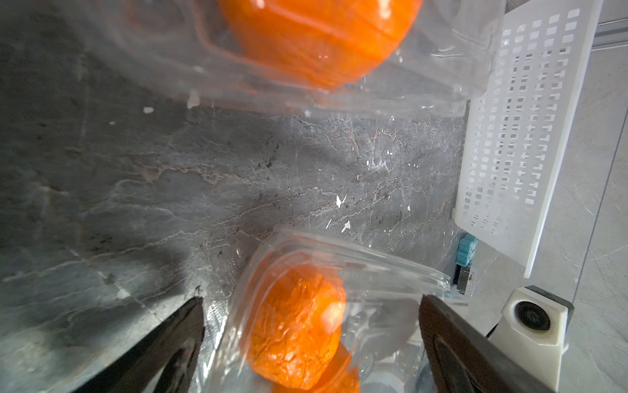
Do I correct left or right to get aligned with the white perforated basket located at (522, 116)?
right
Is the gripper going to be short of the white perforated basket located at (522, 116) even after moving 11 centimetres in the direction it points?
yes
